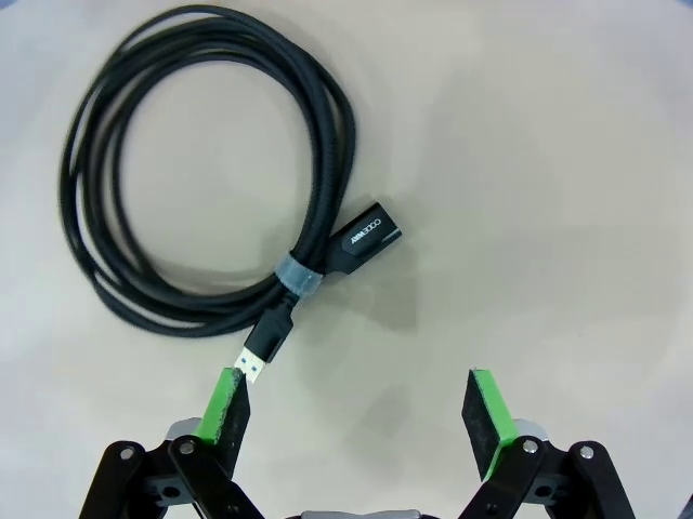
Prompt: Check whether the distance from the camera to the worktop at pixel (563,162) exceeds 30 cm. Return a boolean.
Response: false

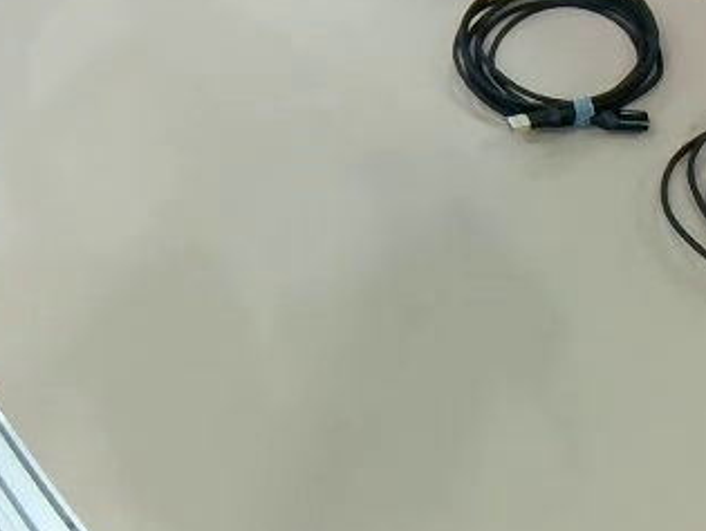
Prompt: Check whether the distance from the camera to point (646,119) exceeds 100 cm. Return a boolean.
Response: false

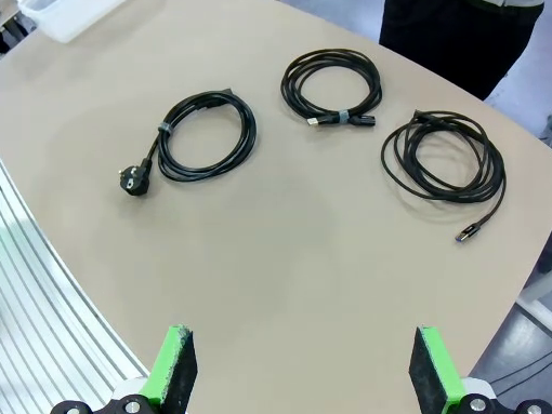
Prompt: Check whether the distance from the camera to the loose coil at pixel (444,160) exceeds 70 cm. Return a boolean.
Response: false

